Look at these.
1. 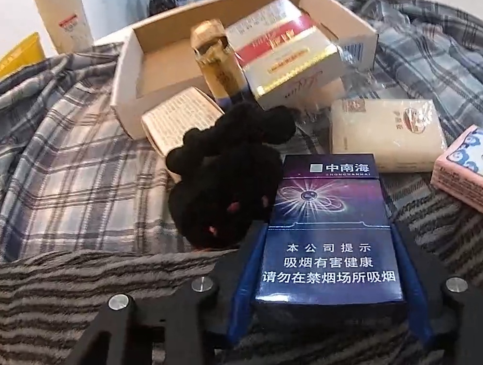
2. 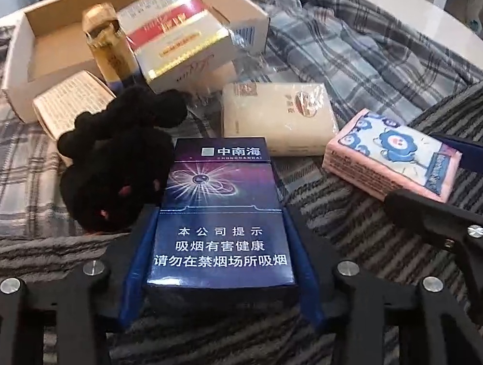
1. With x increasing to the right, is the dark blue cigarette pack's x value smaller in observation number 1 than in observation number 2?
No
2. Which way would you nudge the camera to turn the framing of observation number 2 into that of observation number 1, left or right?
Left
